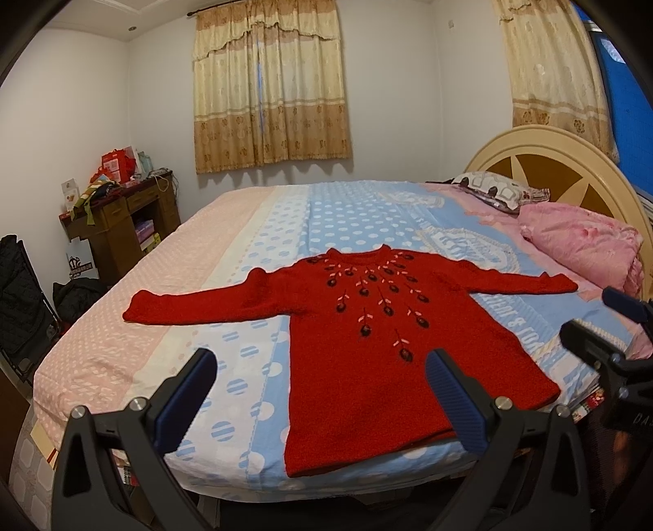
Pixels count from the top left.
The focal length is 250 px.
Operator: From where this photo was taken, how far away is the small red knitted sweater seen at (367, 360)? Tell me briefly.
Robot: Roughly 0.33 meters.
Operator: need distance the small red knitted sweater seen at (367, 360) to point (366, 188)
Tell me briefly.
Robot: 1.22 meters
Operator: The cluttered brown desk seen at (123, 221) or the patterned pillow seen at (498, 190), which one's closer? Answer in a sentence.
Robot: That's the patterned pillow.
